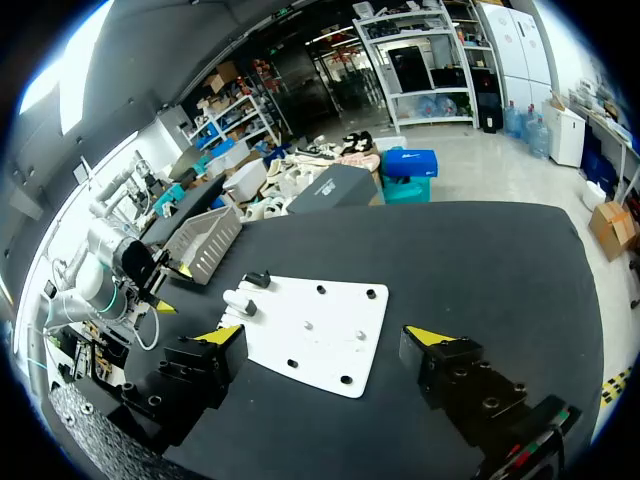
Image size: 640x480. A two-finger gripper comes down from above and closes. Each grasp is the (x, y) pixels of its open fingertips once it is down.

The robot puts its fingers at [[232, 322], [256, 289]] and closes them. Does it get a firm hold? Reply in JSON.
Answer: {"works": true}

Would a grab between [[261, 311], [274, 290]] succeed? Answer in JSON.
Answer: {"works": false, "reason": "slips"}

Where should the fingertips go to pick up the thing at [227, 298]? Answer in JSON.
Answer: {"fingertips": [[238, 317], [250, 295]]}

